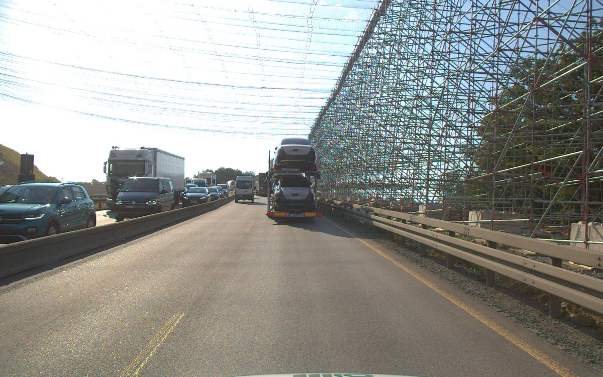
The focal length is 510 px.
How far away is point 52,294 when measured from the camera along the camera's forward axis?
718 cm

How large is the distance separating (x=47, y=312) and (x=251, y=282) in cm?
316

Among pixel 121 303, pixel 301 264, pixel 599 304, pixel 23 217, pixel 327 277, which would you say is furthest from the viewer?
pixel 23 217

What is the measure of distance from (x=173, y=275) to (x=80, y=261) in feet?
8.82

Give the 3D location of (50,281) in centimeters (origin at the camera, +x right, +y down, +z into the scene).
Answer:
(-413, 148, 819)

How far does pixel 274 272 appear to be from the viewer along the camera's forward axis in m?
9.36

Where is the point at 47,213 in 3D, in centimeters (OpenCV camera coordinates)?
(-617, 64, 1210)

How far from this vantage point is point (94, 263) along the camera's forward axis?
10223mm

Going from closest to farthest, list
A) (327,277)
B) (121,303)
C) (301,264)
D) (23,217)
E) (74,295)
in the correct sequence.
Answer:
(121,303) < (74,295) < (327,277) < (301,264) < (23,217)

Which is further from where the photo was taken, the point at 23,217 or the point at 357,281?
the point at 23,217

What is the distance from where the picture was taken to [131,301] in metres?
6.74

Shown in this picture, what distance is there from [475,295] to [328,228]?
41.7ft

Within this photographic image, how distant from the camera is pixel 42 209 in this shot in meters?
11.8

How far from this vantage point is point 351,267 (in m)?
10.0

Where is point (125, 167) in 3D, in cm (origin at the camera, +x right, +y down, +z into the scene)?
(-1189, -112, 3324)

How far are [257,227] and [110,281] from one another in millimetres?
11870

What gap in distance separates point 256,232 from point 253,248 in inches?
180

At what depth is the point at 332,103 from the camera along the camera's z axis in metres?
79.4

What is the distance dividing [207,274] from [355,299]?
9.69 ft

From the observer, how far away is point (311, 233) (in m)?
17.8

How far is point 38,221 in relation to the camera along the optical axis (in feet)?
38.6

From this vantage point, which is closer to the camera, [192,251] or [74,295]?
[74,295]

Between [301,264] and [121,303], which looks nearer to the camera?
[121,303]
